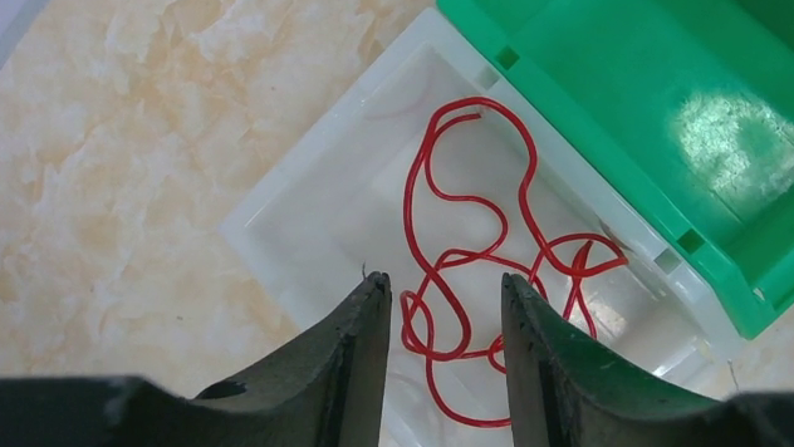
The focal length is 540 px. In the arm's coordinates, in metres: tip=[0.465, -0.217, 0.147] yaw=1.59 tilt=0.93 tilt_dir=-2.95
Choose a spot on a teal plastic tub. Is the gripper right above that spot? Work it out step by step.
Teal plastic tub: pixel (734, 45)
Spot straight below the gripper: (500, 264)
Error right in the image: about 0.109 m
Error up in the image: about 0.102 m
Image right, in the arm's axes = (cos(yaw), sin(yaw)) = (cos(1.59), sin(1.59)) = (-0.019, 1.000)
Image up, in the arm's axes = (-sin(yaw), cos(yaw)) = (-1.000, -0.019)
Move = error right * image right + error up * image up = 0.109 * (-0.019, 1.000) + 0.102 * (-1.000, -0.019) = (-0.104, 0.107) m
New position = tip + move = (0.465, -0.217) + (-0.104, 0.107) = (0.361, -0.110) m
Distance to move = sqrt((-0.104)^2 + 0.107^2) = 0.149 m
Lined up (within 0.02 m)? 0.149 >= 0.02, so no
